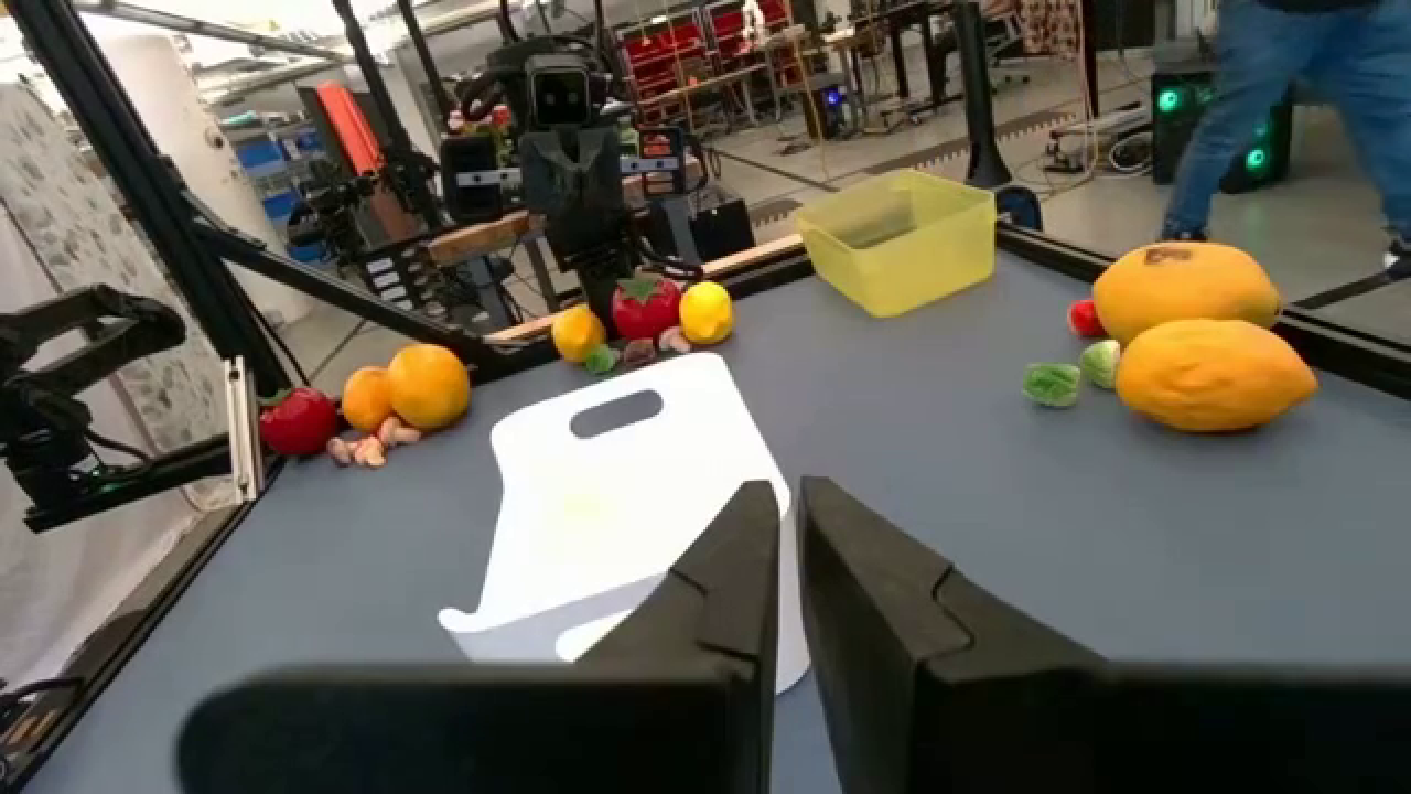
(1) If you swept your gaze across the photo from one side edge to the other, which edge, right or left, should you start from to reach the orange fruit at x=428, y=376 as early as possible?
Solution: Left
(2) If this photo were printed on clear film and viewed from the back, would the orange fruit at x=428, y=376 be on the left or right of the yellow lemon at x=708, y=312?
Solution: Right
